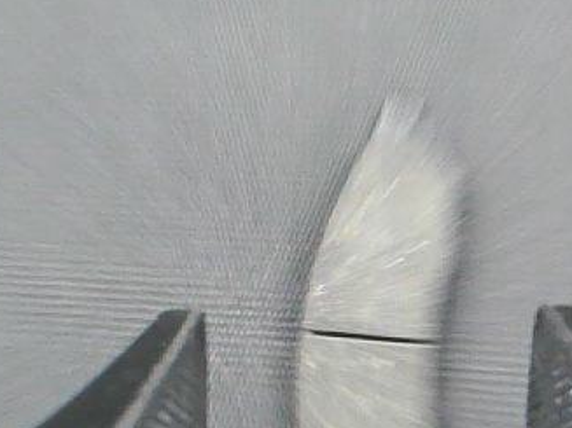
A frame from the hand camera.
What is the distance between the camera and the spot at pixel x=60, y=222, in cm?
around 26 centimeters
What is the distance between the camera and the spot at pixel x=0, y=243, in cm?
around 26 centimeters
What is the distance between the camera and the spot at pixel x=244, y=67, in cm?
around 25 centimeters
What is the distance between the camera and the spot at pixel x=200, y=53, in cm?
around 26 centimeters
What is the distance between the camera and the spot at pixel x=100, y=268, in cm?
around 25 centimeters
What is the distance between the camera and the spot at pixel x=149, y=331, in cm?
around 11 centimeters
